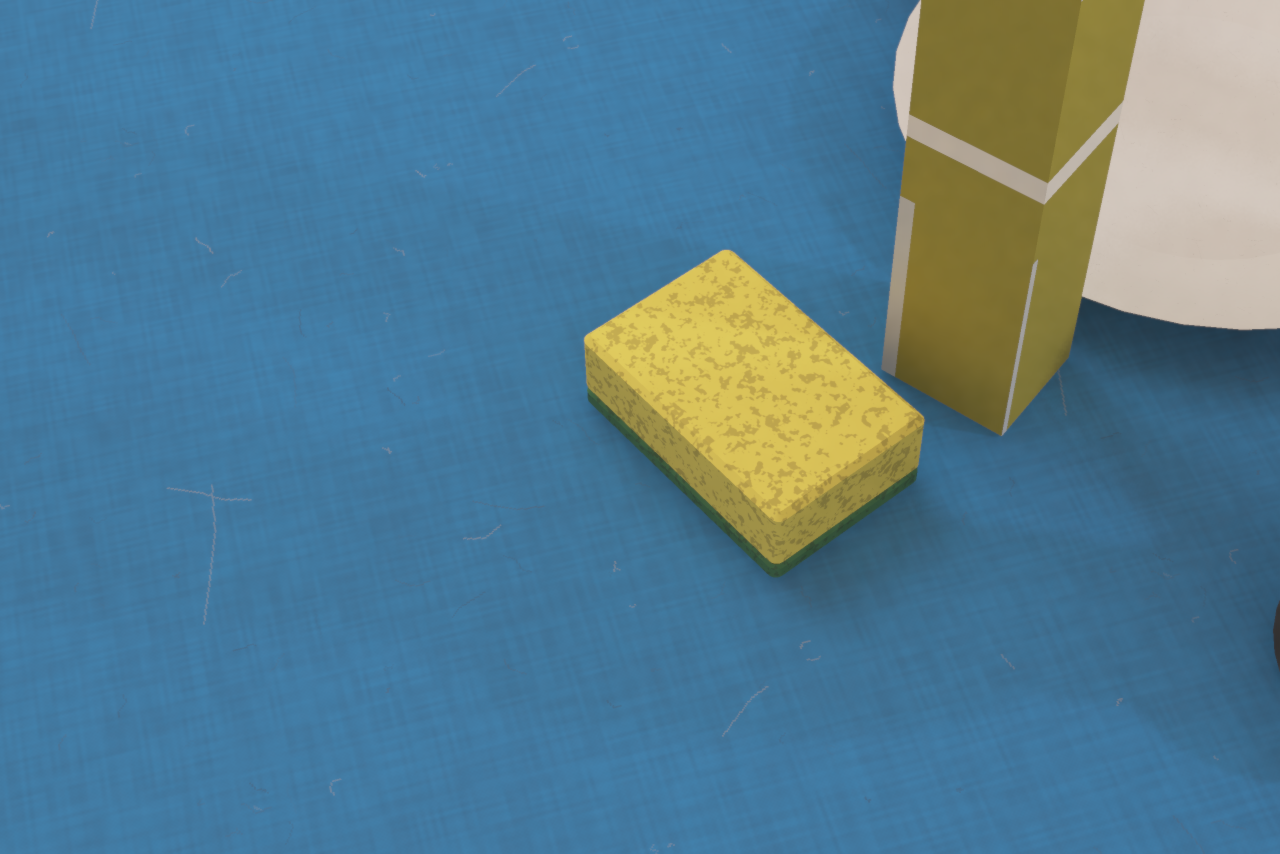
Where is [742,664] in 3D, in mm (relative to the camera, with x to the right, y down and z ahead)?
(29, 66, 602)

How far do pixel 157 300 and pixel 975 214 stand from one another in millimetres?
265

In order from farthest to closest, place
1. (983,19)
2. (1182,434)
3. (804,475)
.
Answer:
(1182,434)
(804,475)
(983,19)

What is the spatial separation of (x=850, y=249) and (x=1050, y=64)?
16.9 cm

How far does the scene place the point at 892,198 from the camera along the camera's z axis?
711 millimetres

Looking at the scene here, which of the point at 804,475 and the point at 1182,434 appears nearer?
the point at 804,475

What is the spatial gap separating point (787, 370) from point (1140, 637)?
4.92 inches

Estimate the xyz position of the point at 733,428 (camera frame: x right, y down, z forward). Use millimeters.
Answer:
(27, 0, 615)

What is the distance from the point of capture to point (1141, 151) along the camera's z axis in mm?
717

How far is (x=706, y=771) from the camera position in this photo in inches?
22.89

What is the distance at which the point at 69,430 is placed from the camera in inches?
25.89

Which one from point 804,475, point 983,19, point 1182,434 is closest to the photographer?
point 983,19

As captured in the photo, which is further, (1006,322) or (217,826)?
(1006,322)

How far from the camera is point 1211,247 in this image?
27.16 inches

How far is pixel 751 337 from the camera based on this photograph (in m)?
0.64

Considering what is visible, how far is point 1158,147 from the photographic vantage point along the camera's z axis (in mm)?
718

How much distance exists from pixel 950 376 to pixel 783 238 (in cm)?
8.6

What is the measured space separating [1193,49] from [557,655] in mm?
322

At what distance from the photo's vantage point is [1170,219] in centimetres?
69.8

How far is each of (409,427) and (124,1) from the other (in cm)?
22.8

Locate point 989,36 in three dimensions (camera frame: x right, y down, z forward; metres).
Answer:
(0.088, -0.098, 0.543)

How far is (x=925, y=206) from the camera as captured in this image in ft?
1.97
